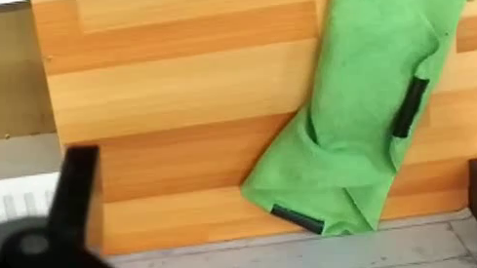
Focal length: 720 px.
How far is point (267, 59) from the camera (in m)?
0.594
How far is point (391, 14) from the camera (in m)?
0.561
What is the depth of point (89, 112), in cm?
61.0
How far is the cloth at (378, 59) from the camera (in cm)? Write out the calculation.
Actual size ≈ 9.4 cm
Edge pixels: (323, 38), (435, 82)
Apparent size = √((435 − 323)² + (82 − 38)²) = 120 px
Distance from the camera = focal length × actual size ÷ apparent size = 720 × 9.4 ÷ 120 = 56.4 cm
